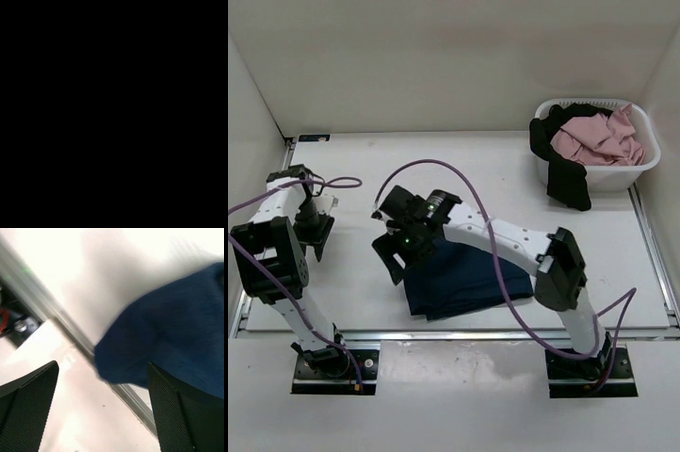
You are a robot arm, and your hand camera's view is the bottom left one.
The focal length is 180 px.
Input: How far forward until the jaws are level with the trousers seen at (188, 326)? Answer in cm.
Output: 5.1 cm.
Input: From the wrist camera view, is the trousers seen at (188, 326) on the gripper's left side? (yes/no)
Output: No.
